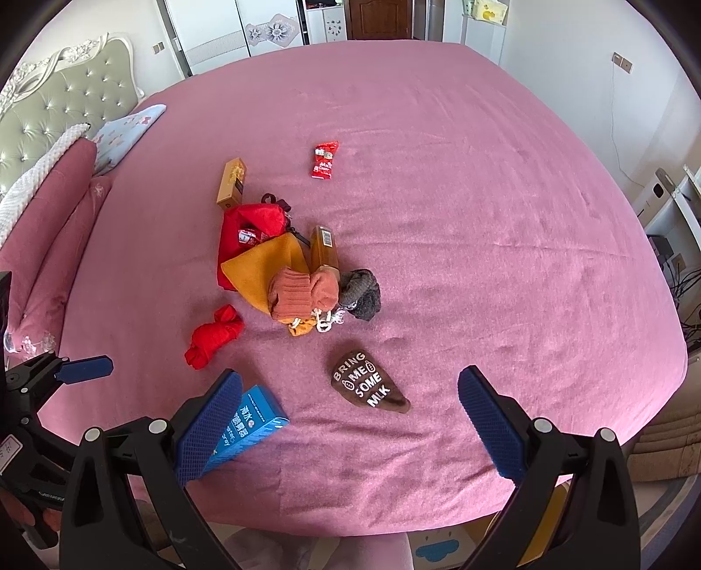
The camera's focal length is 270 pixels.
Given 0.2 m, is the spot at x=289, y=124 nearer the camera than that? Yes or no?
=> No
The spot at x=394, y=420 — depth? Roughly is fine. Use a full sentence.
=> The depth of the spot at x=394, y=420 is 0.28 m.
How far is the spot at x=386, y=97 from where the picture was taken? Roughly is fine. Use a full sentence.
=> Seen from the camera, the spot at x=386, y=97 lies at a depth of 0.59 m.
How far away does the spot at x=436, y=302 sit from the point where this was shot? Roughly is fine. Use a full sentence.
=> From where the picture was taken, the spot at x=436, y=302 is about 0.34 m away.
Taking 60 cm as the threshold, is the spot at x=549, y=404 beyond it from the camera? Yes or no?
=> No
